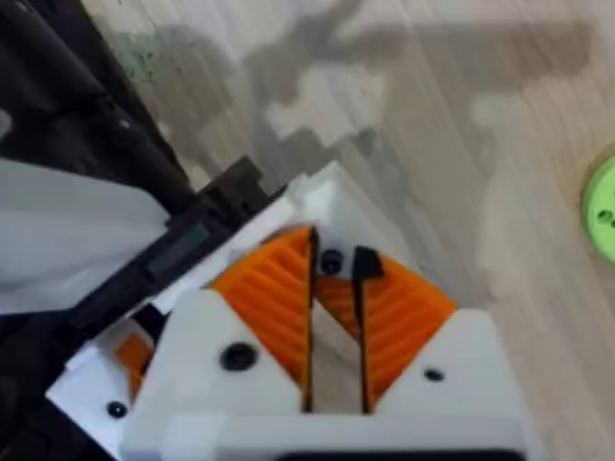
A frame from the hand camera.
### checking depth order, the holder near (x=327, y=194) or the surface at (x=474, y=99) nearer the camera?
The holder near (x=327, y=194), it seems.

